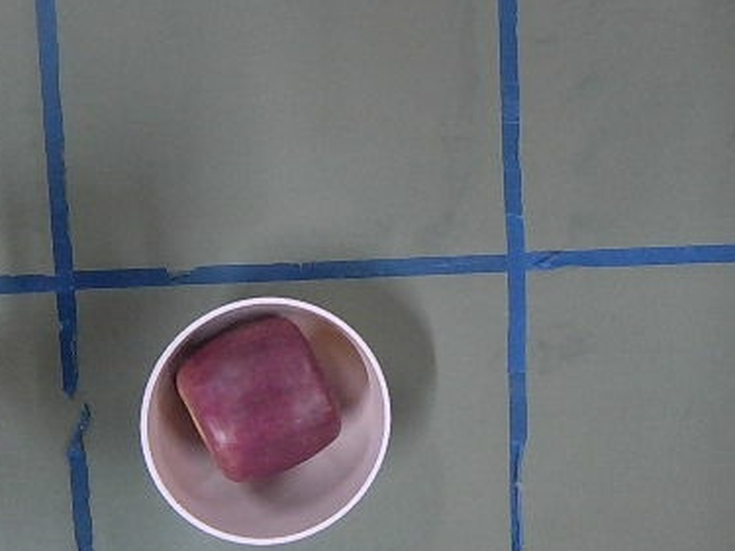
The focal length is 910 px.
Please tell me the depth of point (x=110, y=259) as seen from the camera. 50.0 cm.
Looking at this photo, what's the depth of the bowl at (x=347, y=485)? 47.0 cm.
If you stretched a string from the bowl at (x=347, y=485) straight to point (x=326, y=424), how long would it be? 3.3 cm.
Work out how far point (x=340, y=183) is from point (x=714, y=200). 20.5 cm.
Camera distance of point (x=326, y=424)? 46.9 cm.
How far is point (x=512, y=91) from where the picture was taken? 48.2 cm.
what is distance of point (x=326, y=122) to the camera 48.7 cm.
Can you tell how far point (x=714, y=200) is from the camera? 48.6 cm.
